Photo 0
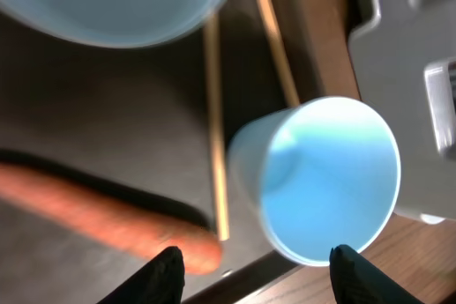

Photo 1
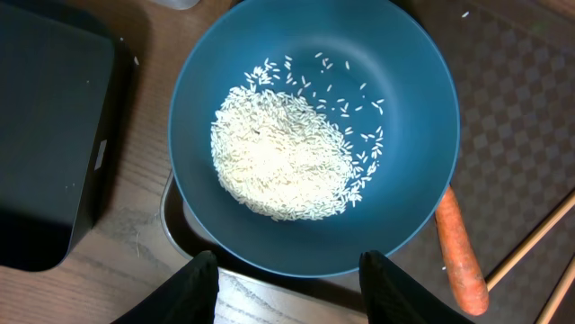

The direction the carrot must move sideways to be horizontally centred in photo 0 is right.
